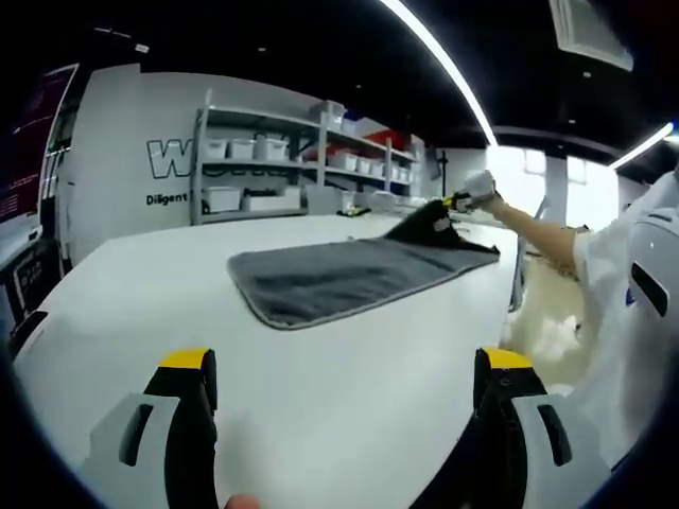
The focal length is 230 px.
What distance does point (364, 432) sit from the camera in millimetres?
111

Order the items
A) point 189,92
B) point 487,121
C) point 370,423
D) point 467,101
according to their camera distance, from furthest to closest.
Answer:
point 487,121 > point 467,101 > point 189,92 > point 370,423

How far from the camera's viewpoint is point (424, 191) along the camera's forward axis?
17.211ft

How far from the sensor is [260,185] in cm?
282.4

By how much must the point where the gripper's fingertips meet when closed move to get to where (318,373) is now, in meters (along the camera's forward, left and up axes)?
(0.041, 0.019, -0.047)

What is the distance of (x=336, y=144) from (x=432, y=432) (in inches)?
156.18

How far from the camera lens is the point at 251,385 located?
0.14m

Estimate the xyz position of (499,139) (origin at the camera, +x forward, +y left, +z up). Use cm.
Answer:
(421.6, -397.4, 297.3)

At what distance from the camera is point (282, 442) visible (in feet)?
0.32

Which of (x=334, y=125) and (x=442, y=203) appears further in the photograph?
(x=334, y=125)

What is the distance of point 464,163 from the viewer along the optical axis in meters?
5.21

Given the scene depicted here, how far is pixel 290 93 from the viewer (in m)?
2.75

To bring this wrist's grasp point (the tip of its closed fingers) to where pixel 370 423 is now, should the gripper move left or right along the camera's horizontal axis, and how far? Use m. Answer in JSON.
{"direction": "right", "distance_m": 0.020}

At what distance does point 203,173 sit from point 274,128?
1.12 meters

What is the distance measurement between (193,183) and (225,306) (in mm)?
2604

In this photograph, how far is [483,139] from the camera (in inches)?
179.37

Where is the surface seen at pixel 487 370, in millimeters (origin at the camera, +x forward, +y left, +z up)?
(80, -67, -54)

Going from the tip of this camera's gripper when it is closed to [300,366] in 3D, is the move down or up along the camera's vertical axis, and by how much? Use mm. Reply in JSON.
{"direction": "down", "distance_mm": 44}

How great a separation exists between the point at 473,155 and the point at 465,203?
601.8 cm

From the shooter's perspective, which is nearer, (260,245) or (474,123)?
(260,245)

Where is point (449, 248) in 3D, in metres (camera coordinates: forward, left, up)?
(0.630, -0.316, 0.019)

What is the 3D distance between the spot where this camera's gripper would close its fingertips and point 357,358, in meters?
0.08

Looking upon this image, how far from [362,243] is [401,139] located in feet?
17.43

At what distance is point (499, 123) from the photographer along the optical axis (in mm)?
3697

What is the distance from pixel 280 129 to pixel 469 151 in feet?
16.52

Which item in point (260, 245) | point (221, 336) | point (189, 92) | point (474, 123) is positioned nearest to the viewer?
point (221, 336)

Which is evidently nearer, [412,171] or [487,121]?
[487,121]
